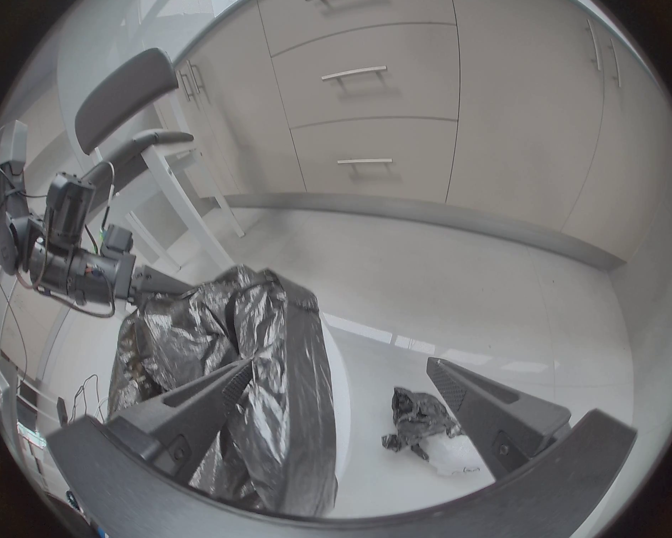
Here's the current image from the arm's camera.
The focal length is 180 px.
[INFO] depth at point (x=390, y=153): 416 millimeters
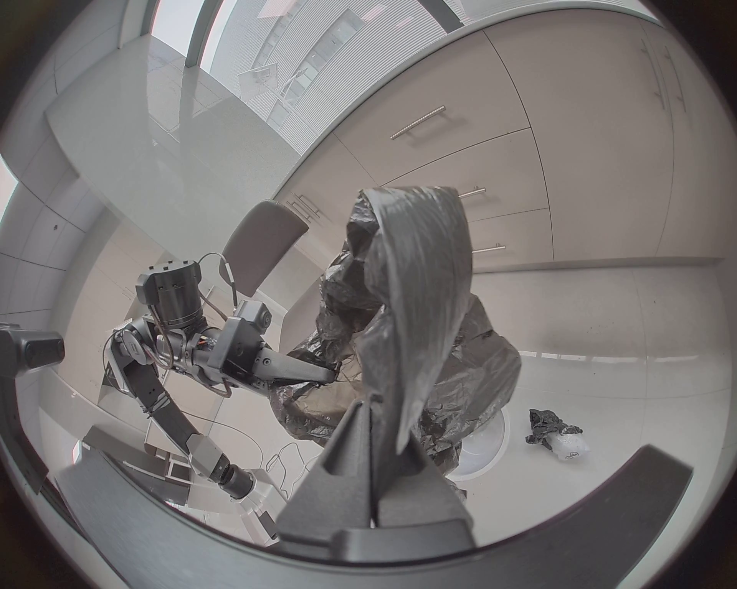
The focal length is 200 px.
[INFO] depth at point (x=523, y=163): 330 millimeters
